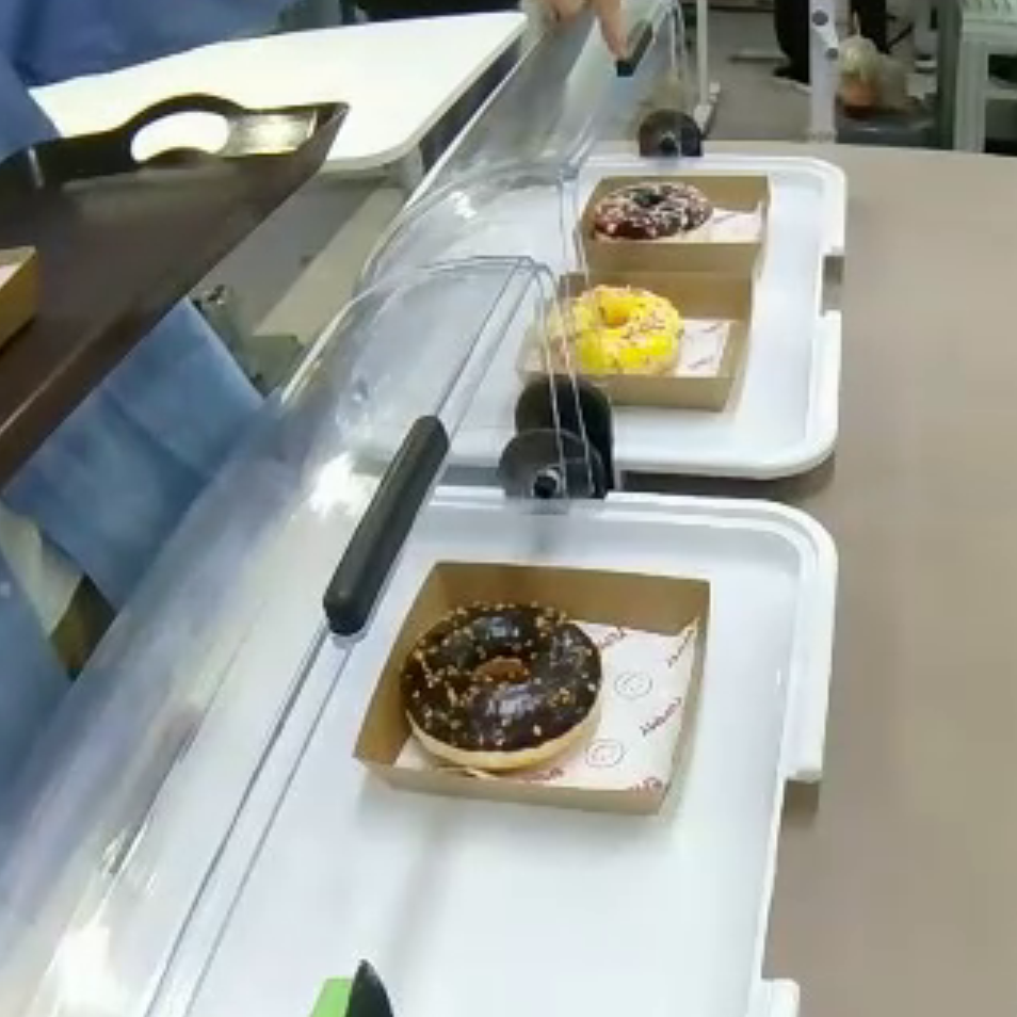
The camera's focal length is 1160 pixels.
**Question:** Does the chocolate donut @ [503, 673] stretch wider than 5 centimetres?
**Answer:** Yes

**Question:** Need depth of the brown cardboard tray @ [654, 602] from the camera. Use a full sentence.
**Answer:** The camera is separated from the brown cardboard tray @ [654, 602] by 58.3 centimetres.

